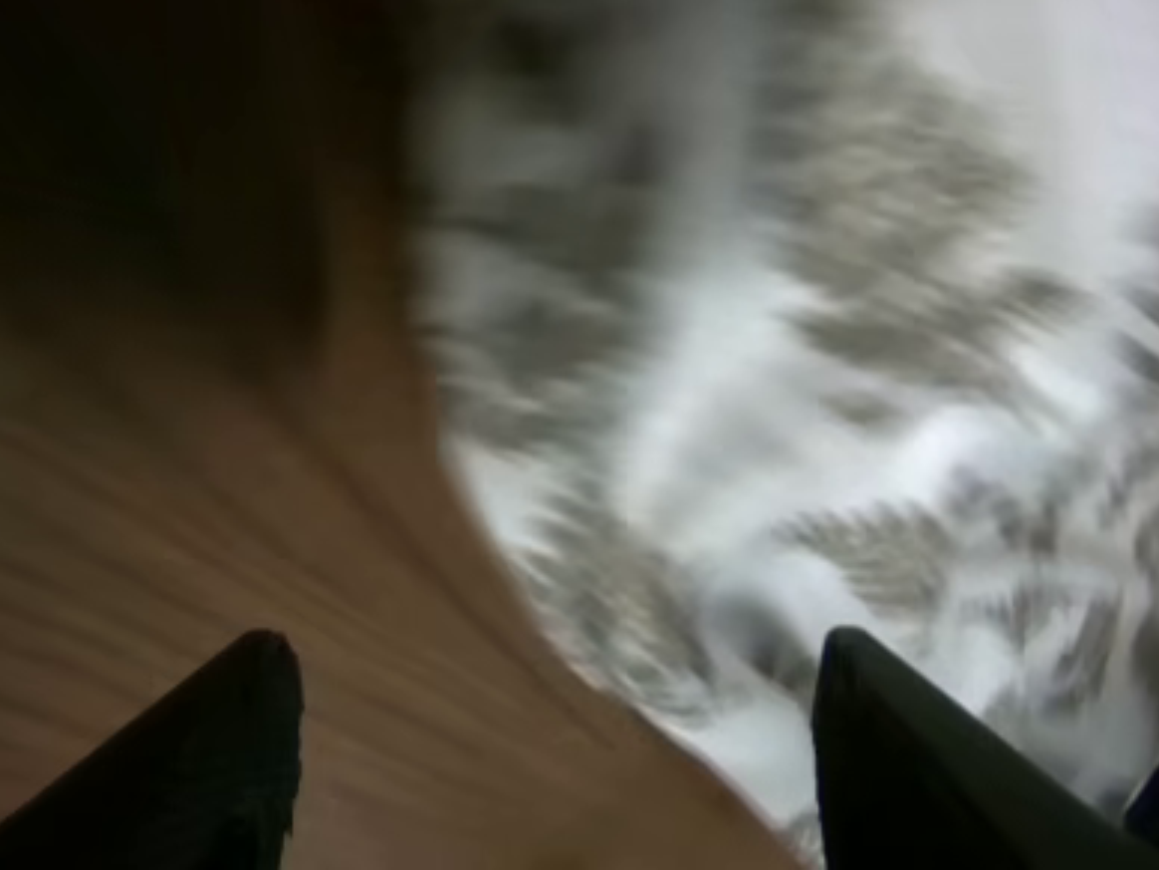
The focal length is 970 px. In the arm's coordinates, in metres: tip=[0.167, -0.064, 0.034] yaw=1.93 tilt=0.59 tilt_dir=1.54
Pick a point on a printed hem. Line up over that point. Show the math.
Printed hem: pixel (628, 644)
Going straight down, the gripper lands at: (340, 391)
Gap right in the picture ≈ 0.031 m
Gap up in the picture ≈ -0.048 m
Picture right, in the arm's axes = (cos(yaw), sin(yaw)) = (cos(1.93), sin(1.93)) = (-0.352, 0.936)
Picture up, in the arm's axes = (-sin(yaw), cos(yaw)) = (-0.936, -0.352)
Move = gap right · picture right + gap up · picture up = 0.031 · (-0.352, 0.936) + (-0.048) · (-0.936, -0.352) = (0.034, 0.046) m
Target = tip + move = (0.167, -0.064) + (0.034, 0.046) = (0.201, -0.018) m
Distance to move = √(0.034² + 0.046²) = 0.057 m
Lined up to begin with (within 0.02 m)? 0.057 ≥ 0.02, so no
